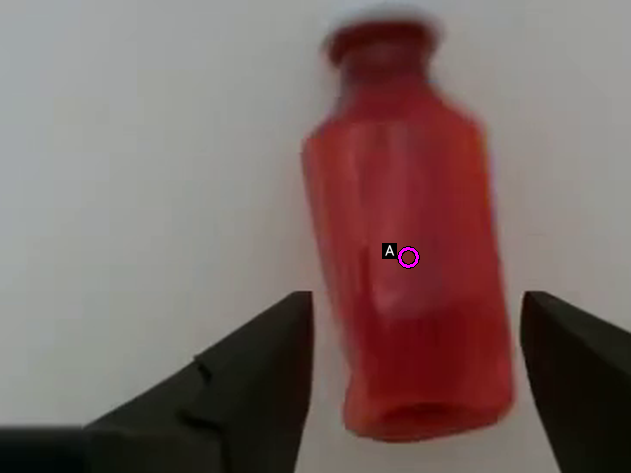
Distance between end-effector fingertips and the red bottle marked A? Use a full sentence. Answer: The distance separating the red bottle marked A from the fingertips is 13mm.
